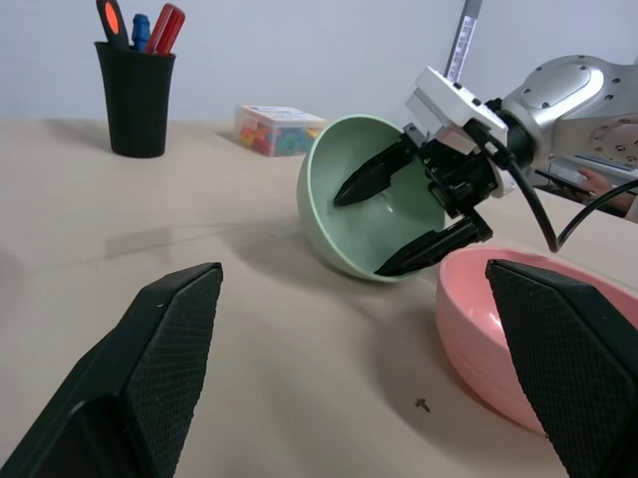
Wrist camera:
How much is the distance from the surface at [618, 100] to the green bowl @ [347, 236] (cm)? 20.6 centimetres
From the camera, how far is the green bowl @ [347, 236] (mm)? 332 millimetres
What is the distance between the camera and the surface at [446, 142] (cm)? 25.5 centimetres
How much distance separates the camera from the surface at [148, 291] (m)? 0.077 metres
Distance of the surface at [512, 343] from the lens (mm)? 90 millimetres
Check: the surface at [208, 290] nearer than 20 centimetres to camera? Yes
